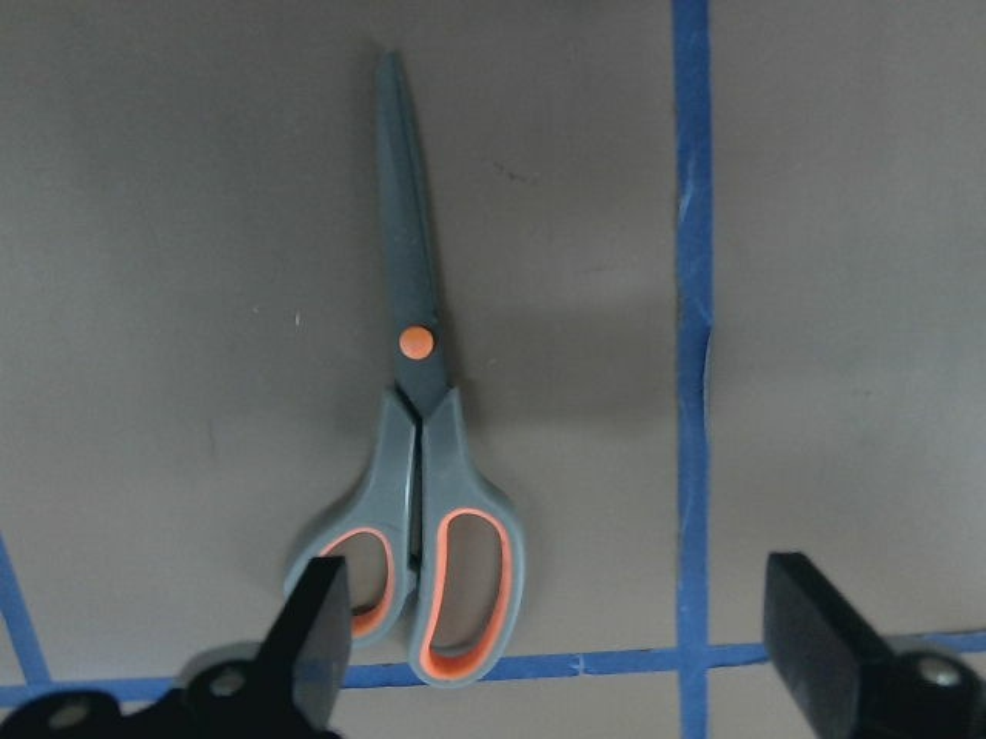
Input: Reading the image from its top edge downward, does the blade seen at (422, 377) come after the handle seen at (456, 491)?
Output: No.
Input: Compared with the handle seen at (456, 491), does the blade seen at (422, 377) have more room between it and the photo's bottom edge?
Output: Yes.
